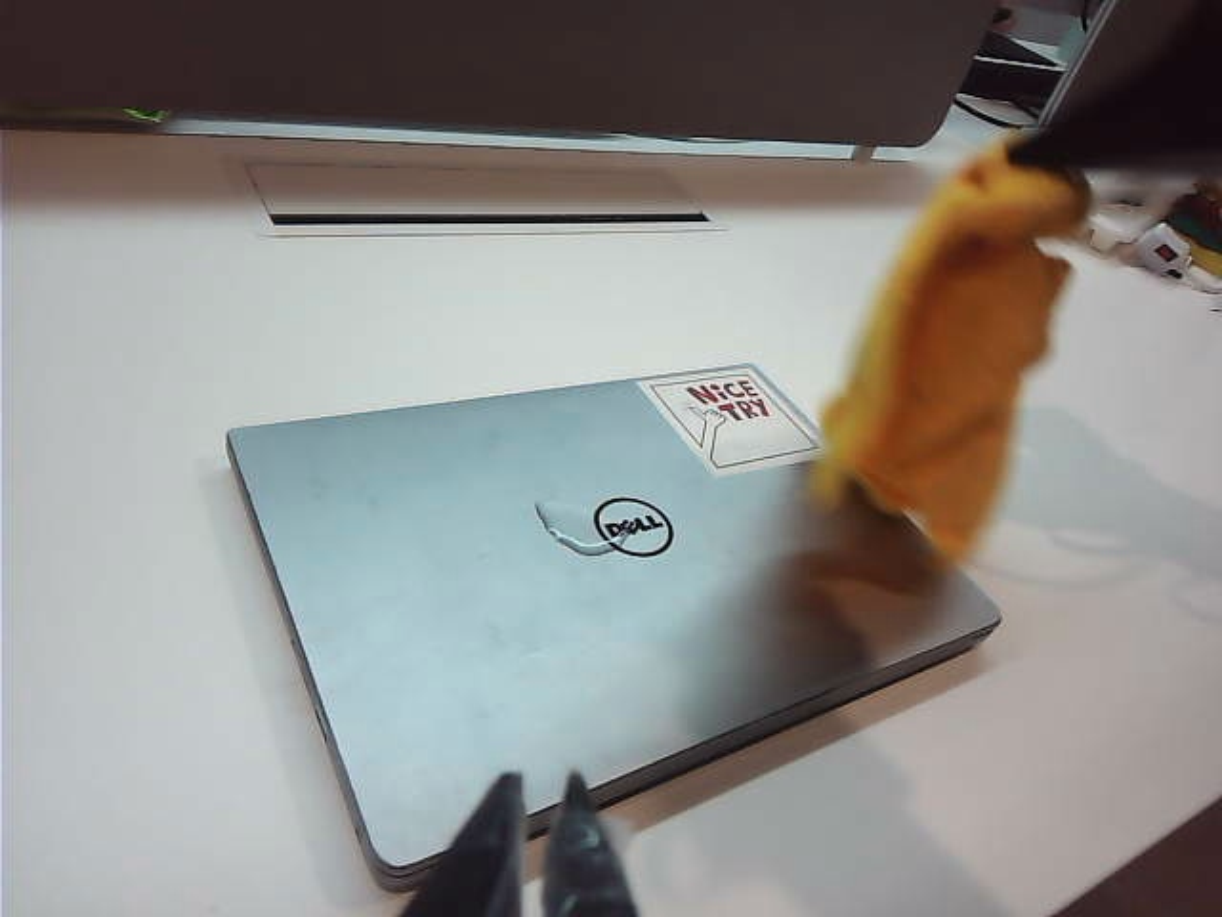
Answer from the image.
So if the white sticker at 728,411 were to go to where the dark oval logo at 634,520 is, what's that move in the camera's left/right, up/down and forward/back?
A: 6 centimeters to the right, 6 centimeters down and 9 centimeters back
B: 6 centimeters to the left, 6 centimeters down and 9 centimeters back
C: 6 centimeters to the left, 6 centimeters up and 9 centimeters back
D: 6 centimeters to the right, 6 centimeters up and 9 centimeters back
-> B
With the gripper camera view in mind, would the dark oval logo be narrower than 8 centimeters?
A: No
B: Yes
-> B
